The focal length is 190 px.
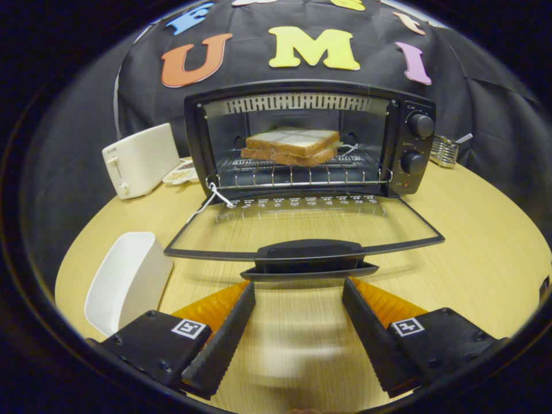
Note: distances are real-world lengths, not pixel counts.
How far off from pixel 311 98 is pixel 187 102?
165 mm

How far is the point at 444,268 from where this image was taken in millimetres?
120

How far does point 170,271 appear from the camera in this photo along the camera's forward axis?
0.177m

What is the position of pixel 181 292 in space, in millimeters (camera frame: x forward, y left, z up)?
(153, 97, -95)

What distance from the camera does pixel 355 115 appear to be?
10.89 inches

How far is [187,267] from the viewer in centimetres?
18.4

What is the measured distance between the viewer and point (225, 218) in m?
0.260

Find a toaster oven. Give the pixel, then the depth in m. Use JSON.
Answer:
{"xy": [412, 144], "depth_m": 0.177}

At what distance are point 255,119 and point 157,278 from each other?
1.221ft

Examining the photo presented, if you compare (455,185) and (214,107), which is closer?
(214,107)

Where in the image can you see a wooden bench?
(473,242)

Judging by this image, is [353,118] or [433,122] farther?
[353,118]

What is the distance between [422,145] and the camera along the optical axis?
17.4 centimetres

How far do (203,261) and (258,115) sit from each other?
33.8 centimetres

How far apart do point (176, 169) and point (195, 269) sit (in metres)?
0.362

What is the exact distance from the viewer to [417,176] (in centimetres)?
20.2

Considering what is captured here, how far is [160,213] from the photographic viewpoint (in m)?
0.292

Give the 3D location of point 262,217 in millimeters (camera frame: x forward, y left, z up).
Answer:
(250, 18, -15)

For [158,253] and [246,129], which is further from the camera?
[246,129]
